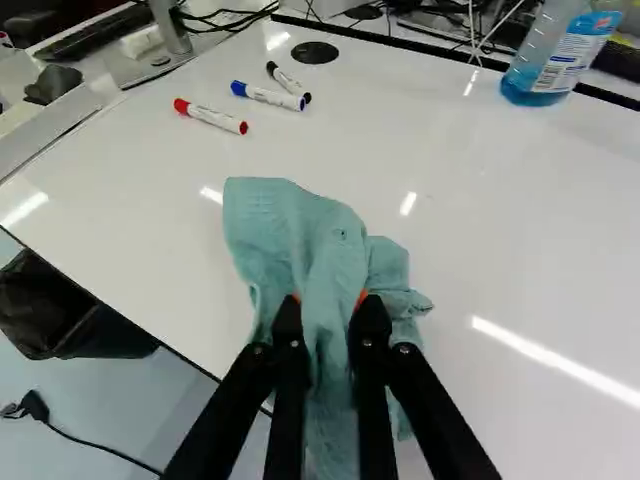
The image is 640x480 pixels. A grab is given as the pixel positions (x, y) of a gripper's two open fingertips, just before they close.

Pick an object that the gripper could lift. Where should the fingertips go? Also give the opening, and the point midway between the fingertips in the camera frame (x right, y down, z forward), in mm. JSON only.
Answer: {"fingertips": [[222, 97], [261, 86]], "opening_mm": 64, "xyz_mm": [-134, -243, 367]}

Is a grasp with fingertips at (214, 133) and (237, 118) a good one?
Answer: Yes

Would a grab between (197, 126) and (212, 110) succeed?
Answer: Yes

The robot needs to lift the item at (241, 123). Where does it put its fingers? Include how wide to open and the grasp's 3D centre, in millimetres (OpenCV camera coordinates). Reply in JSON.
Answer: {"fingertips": [[195, 130], [225, 110]], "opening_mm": 56, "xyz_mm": [-164, -179, 330]}

